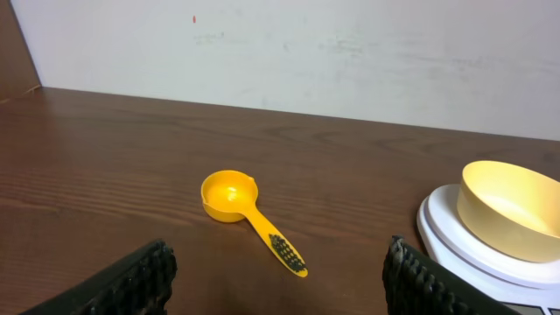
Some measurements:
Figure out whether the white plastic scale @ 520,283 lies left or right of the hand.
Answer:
right
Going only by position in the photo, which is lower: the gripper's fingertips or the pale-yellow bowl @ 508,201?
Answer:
the gripper's fingertips
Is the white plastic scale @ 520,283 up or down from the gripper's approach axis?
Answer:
down
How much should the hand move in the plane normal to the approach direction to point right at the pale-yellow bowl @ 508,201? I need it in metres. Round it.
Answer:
0.26 metres to the right, 0.12 metres down
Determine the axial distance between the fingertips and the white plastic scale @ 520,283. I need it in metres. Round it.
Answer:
approx. 0.11 metres
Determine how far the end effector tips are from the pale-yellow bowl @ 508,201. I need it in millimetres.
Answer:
approx. 347 millimetres
